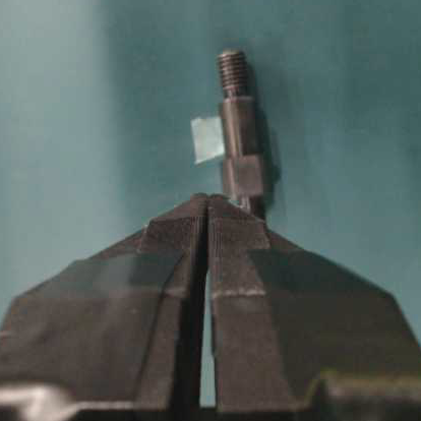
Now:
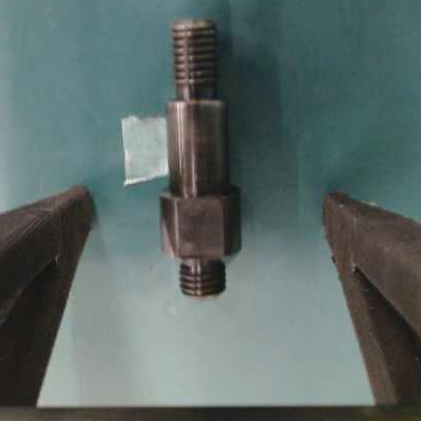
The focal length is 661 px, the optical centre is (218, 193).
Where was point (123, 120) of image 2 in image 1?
[192, 121]
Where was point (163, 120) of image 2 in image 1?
[217, 118]
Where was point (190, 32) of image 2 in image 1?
[229, 57]
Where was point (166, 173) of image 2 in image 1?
[222, 151]
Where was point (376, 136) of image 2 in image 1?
[356, 115]
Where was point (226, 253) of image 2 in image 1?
[264, 191]
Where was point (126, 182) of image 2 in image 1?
[196, 162]
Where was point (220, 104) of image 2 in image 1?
[251, 98]
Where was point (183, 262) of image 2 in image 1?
[238, 203]
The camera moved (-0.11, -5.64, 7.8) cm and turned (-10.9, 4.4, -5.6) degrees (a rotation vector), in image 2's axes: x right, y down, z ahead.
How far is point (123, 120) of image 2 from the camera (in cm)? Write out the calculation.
Same point in image 1: (192, 121)
Lens distortion: small
Without the rotation = (192, 121) rotated by (10.9, -4.4, 5.6) degrees = (153, -16)
Parallax in y = -16 − 120 = -136 px
Pixels from centre = -16 − 193 = -209 px
Depth = (focal length × move down − pixels from centre × move ahead) / parallax = (661 × (-5.64) − (-209) × 7.8) / (-136) = (-3728.04 − (-1630.2)) / (-136) = -2097.84 / (-136) = 15.4 cm
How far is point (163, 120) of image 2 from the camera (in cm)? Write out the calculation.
Same point in image 1: (217, 118)
Lens distortion: small
Without the rotation = (217, 118) rotated by (10.9, -4.4, 5.6) degrees = (179, -16)
Parallax in y = -16 − 120 = -136 px
Pixels from centre = -16 − 193 = -209 px
Depth = (focal length × move down − pixels from centre × move ahead) / parallax = (661 × (-5.64) − (-209) × 7.8) / (-136) = (-3728.04 − (-1630.2)) / (-136) = -2097.84 / (-136) = 15.4 cm
